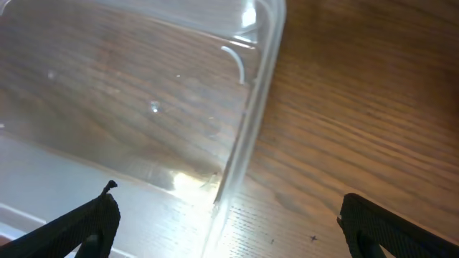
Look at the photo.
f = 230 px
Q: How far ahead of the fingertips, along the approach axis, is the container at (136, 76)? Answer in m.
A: 0.158
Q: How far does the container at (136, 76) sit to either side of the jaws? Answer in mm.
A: left: 91
